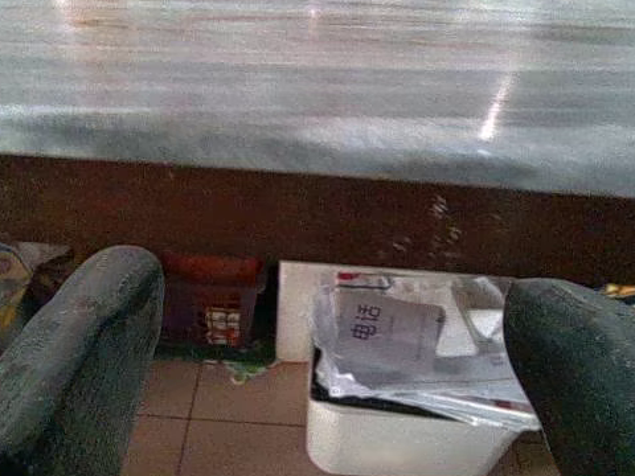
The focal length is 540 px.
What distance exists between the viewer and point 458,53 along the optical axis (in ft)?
0.973

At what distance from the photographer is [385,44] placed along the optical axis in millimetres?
298

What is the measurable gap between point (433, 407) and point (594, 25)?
19.16 inches

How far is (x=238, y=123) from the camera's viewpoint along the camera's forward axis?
210mm

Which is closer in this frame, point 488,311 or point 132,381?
point 132,381

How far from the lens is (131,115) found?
20.8 cm

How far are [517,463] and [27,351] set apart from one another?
0.984 m

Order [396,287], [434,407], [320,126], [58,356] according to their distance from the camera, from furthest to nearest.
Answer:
1. [396,287]
2. [434,407]
3. [320,126]
4. [58,356]

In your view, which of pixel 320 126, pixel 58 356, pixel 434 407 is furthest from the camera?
pixel 434 407

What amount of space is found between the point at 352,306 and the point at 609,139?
573mm

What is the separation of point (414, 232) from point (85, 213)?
0.477 ft

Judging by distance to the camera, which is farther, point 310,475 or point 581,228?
point 310,475

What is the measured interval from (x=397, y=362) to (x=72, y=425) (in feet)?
2.215

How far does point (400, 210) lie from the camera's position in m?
0.228

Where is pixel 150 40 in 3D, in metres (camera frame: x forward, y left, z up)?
(0.273, 0.086, 0.101)

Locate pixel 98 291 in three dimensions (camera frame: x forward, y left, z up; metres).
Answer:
(0.079, 0.033, -0.008)

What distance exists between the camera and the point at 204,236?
24.0 cm

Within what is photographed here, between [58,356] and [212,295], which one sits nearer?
[58,356]

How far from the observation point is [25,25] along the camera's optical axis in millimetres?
277

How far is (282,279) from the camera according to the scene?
849mm

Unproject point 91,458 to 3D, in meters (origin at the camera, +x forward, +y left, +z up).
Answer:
(0.069, 0.030, -0.029)

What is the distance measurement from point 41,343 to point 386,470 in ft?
2.842

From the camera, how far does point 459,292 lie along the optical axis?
0.796 meters
